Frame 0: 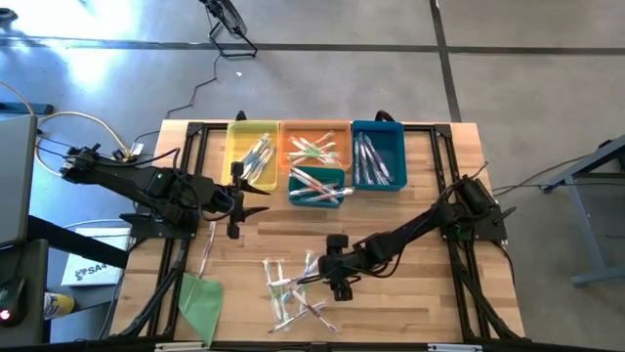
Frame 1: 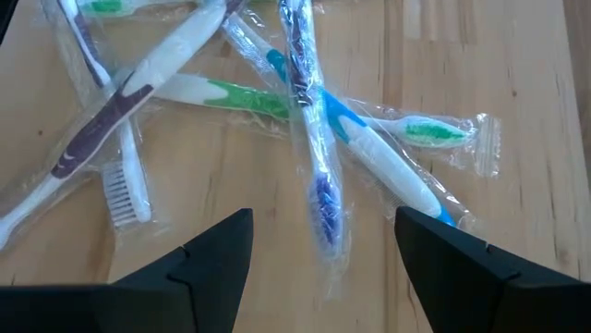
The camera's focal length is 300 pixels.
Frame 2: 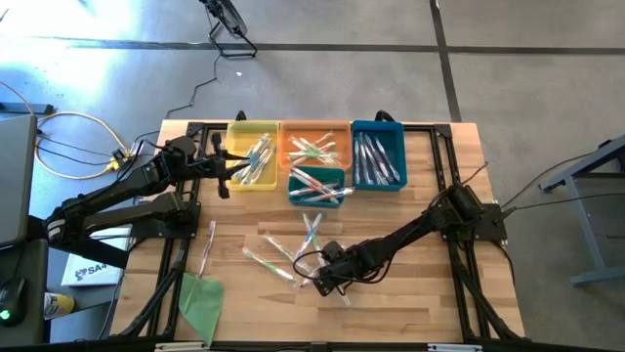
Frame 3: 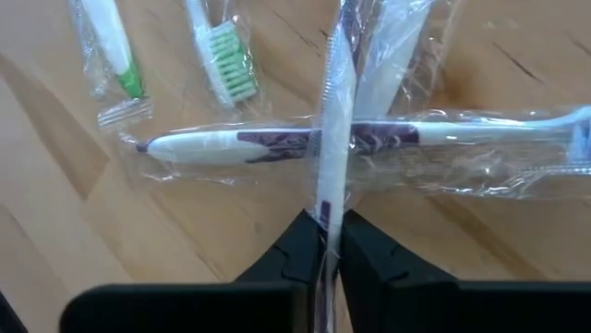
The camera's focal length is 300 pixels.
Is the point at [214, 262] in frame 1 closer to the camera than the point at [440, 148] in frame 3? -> Yep
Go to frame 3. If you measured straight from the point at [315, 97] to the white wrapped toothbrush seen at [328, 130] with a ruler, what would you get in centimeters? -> 2.0
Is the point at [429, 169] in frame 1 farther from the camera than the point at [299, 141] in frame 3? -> Yep
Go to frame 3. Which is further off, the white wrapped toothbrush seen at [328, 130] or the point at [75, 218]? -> point at [75, 218]
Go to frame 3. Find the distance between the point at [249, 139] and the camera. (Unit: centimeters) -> 10.5
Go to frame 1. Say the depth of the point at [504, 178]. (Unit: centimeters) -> 14.0
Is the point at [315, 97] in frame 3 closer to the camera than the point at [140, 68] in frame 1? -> Yep
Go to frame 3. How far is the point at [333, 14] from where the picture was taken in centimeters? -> 10.4
